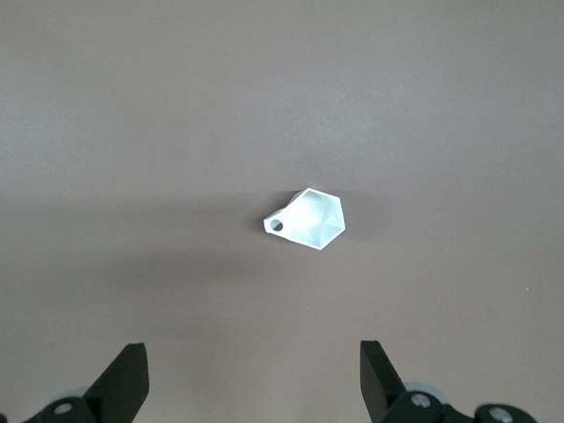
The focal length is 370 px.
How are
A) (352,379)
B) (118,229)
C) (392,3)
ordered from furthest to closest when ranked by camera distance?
1. (352,379)
2. (118,229)
3. (392,3)

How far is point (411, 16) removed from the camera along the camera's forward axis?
556mm

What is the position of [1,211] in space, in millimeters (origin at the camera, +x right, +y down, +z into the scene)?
(-463, 1, 595)

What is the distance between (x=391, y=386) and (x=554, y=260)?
64.6 centimetres

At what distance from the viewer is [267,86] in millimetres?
570

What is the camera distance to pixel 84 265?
0.608m

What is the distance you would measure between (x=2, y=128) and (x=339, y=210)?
1.805 feet

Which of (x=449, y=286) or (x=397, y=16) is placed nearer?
(x=397, y=16)

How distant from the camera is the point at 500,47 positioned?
0.562 meters

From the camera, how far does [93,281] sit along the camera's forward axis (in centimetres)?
61.2

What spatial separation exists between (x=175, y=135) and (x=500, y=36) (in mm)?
523

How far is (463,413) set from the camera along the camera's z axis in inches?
25.48

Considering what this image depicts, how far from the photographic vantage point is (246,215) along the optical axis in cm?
59.9

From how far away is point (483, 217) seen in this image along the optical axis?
0.599 metres

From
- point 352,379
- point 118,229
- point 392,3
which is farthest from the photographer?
point 352,379

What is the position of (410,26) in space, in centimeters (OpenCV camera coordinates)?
(19.6, -28.2, 55.8)

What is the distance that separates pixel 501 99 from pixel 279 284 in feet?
1.507

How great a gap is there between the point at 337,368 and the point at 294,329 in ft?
0.345

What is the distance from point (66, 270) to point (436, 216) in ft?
2.039

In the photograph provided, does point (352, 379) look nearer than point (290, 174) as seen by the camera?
No

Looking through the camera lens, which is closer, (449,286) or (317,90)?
(317,90)

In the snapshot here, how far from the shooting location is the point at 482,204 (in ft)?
1.956

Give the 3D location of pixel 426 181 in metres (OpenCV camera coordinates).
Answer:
(0.232, -0.048, 0.591)
